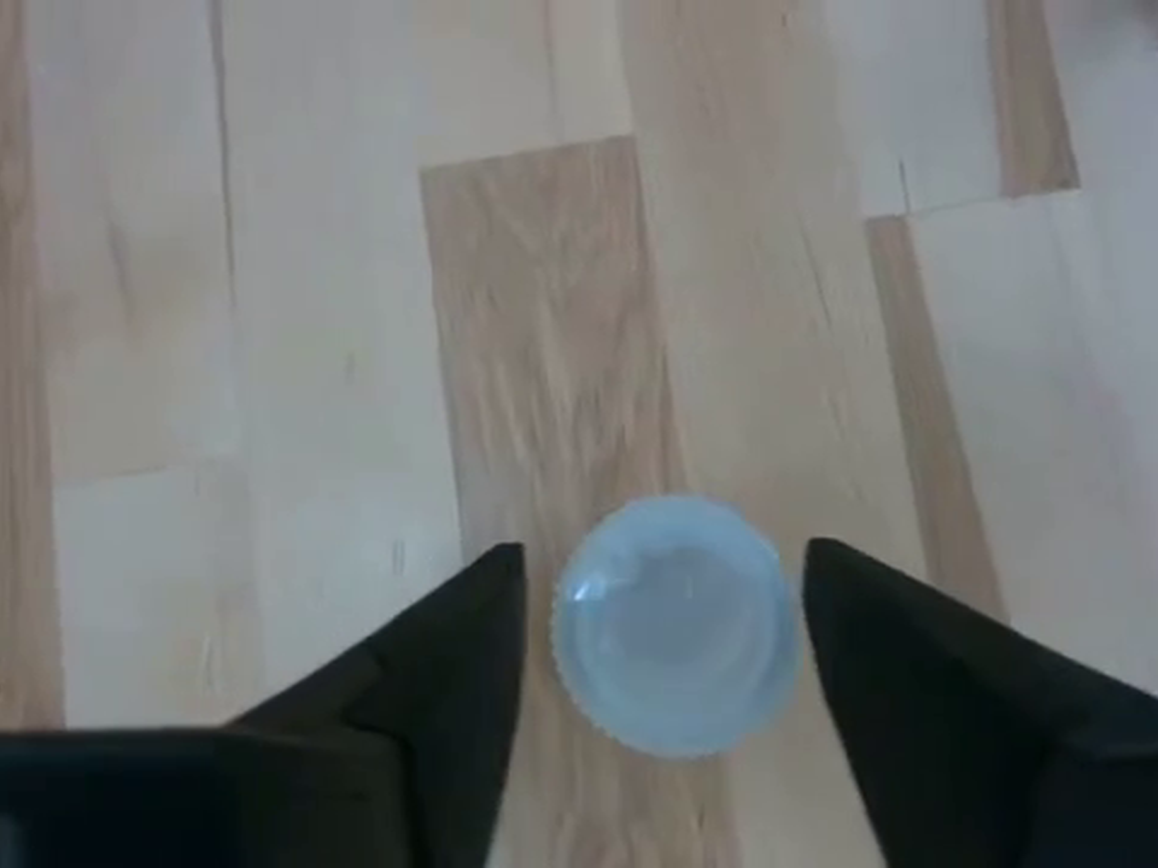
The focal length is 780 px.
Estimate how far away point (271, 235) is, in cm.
16.9
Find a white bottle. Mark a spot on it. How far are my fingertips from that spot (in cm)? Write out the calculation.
Where the fingertips would meet: pixel (666, 579), depth ≈ 11.0 cm
White bottle: pixel (676, 630), depth ≈ 9.5 cm
Ahead = object depth − fingertip depth = 9.5 − 11.0 = -1.5 cm
Right of the fingertips ≈ 0.0 cm
Down from the fingertips ≈ 0.4 cm
Straight-line distance = √(ahead² + right² + down²) = √((-1.5)² + 0.0² + 0.4²) = 1.6 cm
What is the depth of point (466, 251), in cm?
16.6
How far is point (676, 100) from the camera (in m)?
0.166
